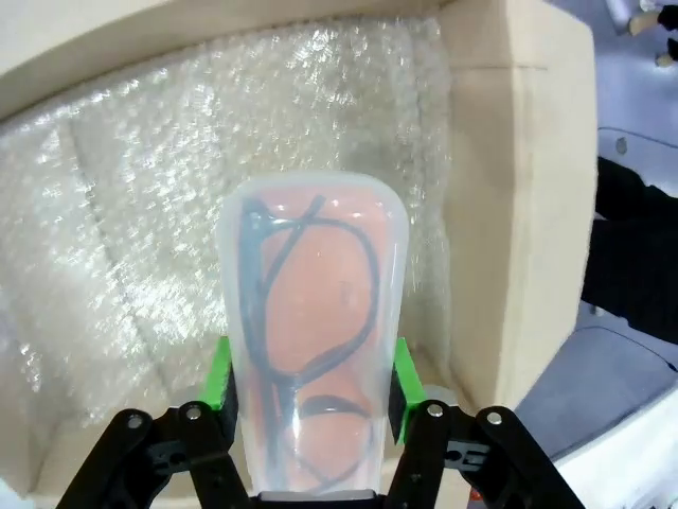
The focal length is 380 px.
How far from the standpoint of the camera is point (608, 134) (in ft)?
3.852

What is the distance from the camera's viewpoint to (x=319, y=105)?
197 millimetres

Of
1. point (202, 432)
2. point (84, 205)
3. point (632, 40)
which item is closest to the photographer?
point (202, 432)

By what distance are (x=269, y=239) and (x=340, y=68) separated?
0.126 meters

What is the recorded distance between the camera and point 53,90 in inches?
5.97

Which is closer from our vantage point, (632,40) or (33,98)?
(33,98)

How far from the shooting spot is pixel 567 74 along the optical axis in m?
0.138

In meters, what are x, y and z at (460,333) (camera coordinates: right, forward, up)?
(0.078, 0.236, -0.046)

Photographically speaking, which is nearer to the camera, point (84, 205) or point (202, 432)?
point (202, 432)

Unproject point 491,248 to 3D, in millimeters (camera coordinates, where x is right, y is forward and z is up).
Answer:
(77, 186, 7)

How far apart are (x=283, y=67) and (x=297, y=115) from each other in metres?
0.028

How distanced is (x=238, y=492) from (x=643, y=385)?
9.537 ft

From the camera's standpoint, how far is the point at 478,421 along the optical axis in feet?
0.310

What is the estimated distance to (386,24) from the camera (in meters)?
0.183

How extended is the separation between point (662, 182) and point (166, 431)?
205.3cm

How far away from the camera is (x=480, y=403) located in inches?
8.81

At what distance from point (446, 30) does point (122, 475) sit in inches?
8.58

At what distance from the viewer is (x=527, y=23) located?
4.81 inches

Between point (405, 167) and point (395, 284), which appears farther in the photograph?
point (405, 167)

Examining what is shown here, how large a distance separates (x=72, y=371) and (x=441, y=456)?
0.942 feet

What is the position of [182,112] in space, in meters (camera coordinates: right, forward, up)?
(-0.086, 0.187, 0.081)

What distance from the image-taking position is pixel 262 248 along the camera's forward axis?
0.115 meters

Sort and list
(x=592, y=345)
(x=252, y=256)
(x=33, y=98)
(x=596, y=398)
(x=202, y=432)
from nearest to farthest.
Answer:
(x=202, y=432)
(x=252, y=256)
(x=33, y=98)
(x=592, y=345)
(x=596, y=398)
